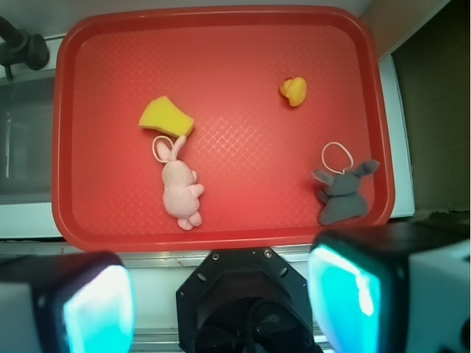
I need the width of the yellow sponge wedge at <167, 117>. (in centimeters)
about 3.7 cm
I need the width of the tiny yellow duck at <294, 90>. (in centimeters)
about 2.9 cm
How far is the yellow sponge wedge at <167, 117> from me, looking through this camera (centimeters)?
about 27.5 cm
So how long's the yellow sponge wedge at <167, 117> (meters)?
about 0.059 m
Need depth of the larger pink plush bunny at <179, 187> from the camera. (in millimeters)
about 269 mm
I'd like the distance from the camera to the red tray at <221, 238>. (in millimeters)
about 280 mm
